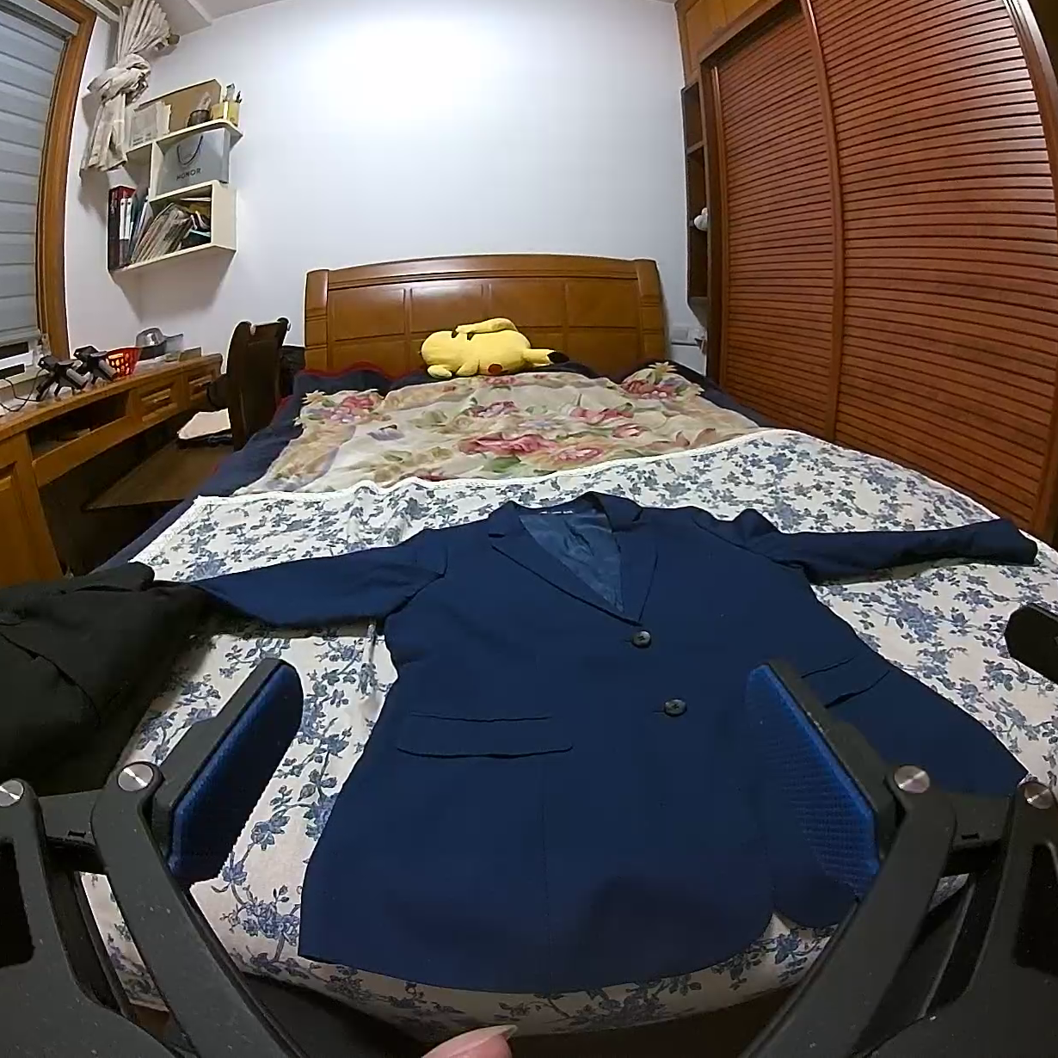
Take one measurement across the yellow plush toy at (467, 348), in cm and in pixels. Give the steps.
Real span ~ 37.3 cm
Opposite edges: (419, 352), (531, 343)
Apparent span = sqrt((531 - 419)**2 + (352 - 343)**2) = 112 px
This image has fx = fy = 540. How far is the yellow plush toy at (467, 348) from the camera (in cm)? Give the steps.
Depth = focal length * real span / apparent span = 540 * 37.3 / 112 = 179.8 cm
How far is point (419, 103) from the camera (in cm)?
151.9
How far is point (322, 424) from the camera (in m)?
1.397
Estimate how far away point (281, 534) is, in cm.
73.1
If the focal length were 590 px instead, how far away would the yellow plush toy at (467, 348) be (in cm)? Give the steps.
Depth = focal length * real span / apparent span = 590 * 37.3 / 112 = 196.5 cm
